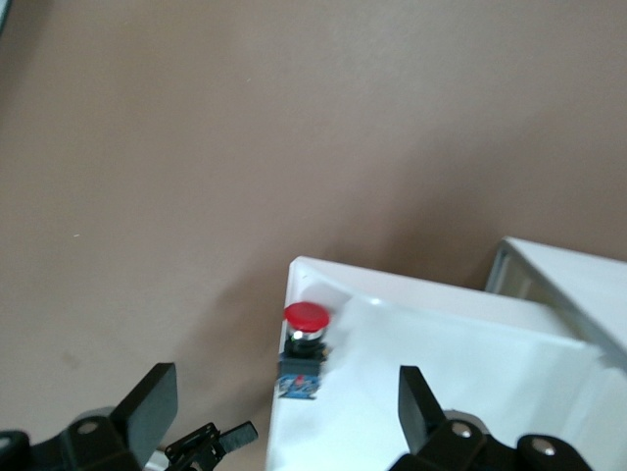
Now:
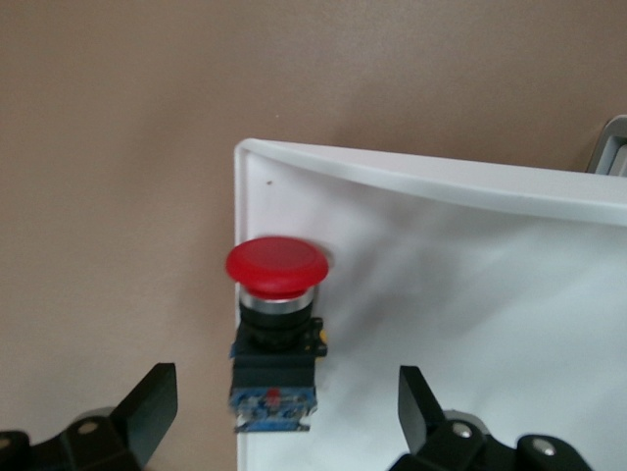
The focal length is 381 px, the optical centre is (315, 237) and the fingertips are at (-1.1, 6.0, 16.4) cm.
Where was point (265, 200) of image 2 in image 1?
[302, 284]
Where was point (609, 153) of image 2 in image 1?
[496, 262]
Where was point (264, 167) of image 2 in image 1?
[303, 269]
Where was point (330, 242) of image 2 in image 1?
[331, 306]
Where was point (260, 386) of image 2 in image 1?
[293, 373]
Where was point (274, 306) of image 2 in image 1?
[304, 336]
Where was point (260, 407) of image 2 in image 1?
[292, 385]
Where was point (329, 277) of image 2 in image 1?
[330, 323]
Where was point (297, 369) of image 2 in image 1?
[311, 367]
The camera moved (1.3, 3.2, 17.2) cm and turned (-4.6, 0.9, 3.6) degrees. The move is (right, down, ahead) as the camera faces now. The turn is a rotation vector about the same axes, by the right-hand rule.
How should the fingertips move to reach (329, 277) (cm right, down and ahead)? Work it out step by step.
Match in image 1: (330, 323)
Lens distortion: small, but the shift is too small to rely on once the turn is undone
Depth by eye ≈ 20.2 cm
Right of the camera = (x − centre x) × depth / focal length = (329 − 315) × 20.2 / 381 = 0.7 cm
Down from the camera = (y − centre y) × depth / focal length = (277 − 237) × 20.2 / 381 = 2.1 cm
Offset = (right, down, depth) − fingertips = (0.7, 2.1, 20.2) − (-1.1, 6.0, 16.4) = (1.8, -3.9, 3.8) cm
Between the fingers? no
